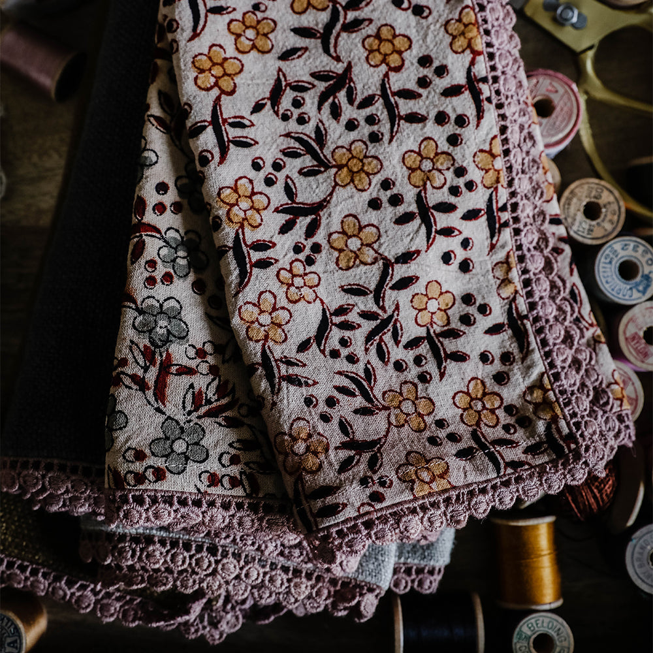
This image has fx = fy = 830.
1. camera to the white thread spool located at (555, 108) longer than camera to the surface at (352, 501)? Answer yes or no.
Yes
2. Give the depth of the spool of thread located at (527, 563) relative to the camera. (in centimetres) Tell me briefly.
Its depth is about 32.7cm.
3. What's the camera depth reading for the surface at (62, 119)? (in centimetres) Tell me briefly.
Approximately 36.7cm.
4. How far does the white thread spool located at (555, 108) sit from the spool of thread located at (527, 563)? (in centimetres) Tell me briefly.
Roughly 17.8cm in a straight line.
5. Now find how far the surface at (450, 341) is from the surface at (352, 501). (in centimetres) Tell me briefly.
~6.0cm
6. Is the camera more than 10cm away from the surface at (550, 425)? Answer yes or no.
Yes
